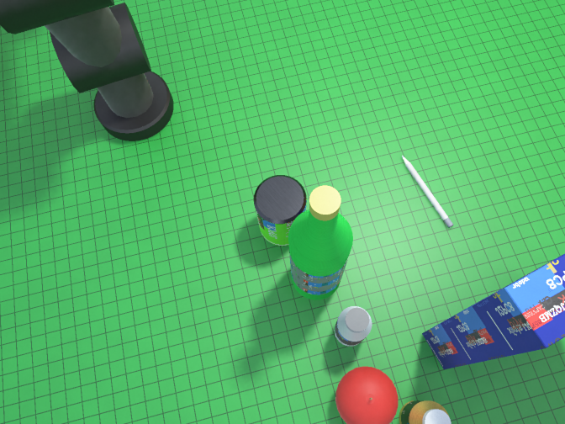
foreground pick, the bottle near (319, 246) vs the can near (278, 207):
the bottle
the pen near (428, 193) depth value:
30.4 in
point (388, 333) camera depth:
27.8 in
